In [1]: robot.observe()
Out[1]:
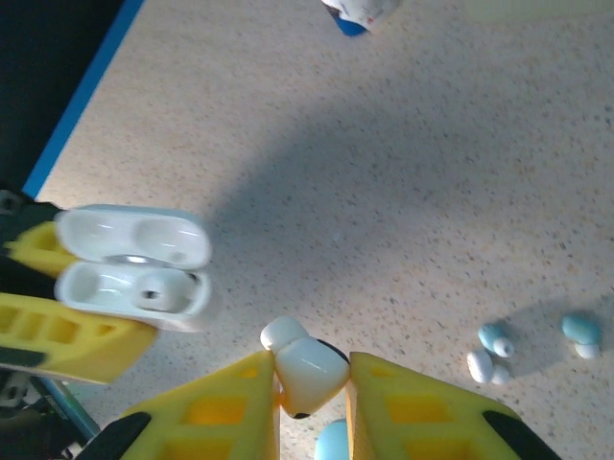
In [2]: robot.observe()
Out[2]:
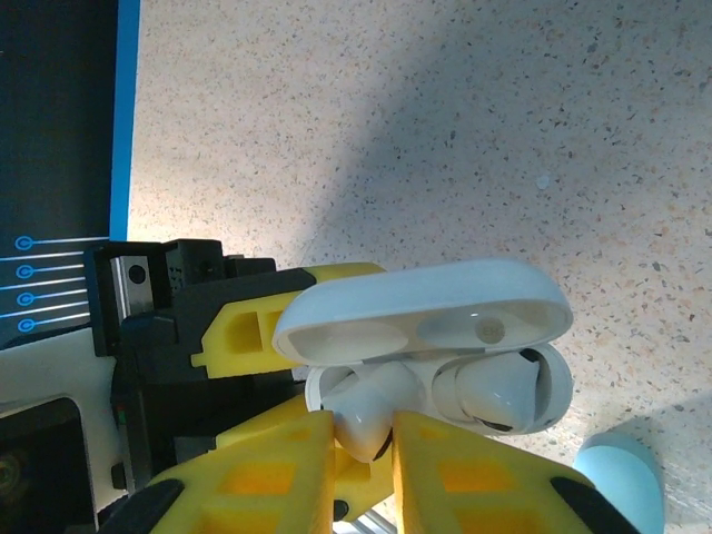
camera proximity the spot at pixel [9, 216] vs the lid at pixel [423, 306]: The lid at pixel [423, 306].
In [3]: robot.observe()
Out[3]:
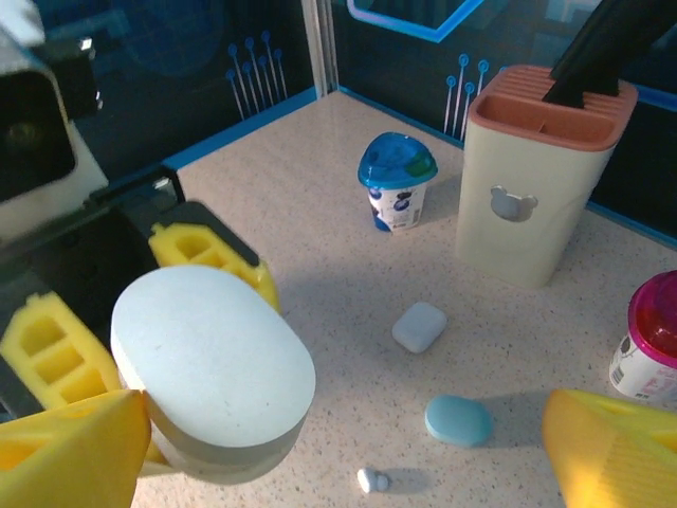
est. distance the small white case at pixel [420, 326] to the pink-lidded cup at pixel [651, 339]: 0.204 m.
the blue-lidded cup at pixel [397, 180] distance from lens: 0.502 m.
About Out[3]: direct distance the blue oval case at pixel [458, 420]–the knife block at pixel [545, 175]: 0.237 m.
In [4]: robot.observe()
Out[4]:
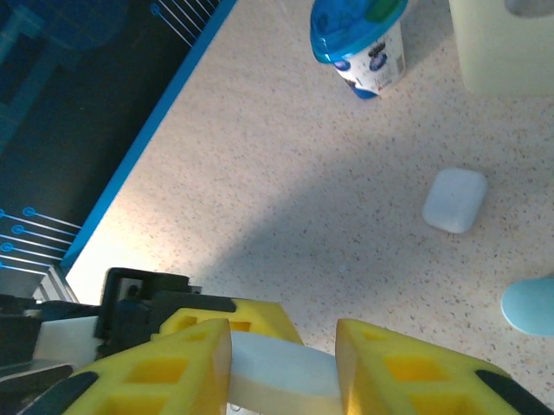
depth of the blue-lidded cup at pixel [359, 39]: 0.320 m.
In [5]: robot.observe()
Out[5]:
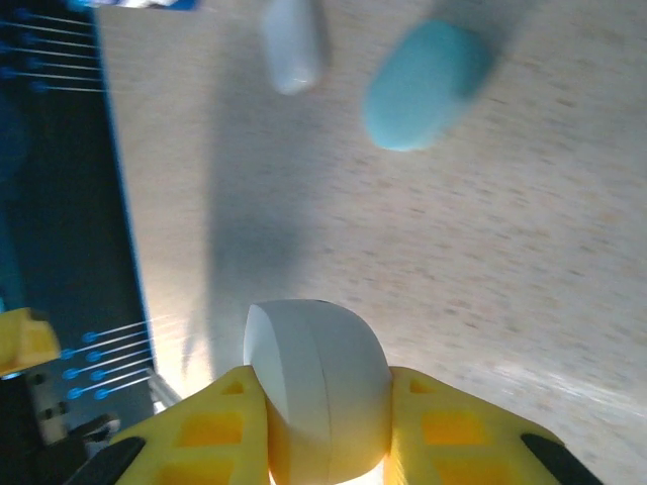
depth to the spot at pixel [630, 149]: 0.135 m.
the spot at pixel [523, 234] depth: 0.168 m.
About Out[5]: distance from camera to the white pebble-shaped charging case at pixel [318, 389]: 0.073 m.
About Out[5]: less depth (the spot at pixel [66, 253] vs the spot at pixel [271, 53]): The spot at pixel [271, 53].
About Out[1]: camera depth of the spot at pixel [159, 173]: 0.445 m.
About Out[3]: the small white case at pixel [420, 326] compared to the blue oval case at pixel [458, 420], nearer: The blue oval case.
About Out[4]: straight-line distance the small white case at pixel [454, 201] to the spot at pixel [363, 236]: 0.094 m.
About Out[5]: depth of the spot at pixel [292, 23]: 0.231 m.
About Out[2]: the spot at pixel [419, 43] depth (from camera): 0.282 m.
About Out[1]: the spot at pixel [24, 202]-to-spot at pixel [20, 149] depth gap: 0.378 m.
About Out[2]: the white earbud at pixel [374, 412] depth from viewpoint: 0.091 m.
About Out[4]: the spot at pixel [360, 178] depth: 0.380 m.
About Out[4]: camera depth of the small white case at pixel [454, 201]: 0.300 m.
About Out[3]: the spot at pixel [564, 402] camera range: 0.086 m.
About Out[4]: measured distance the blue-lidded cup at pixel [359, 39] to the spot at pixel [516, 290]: 0.255 m.
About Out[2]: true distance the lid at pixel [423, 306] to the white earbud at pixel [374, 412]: 0.027 m.
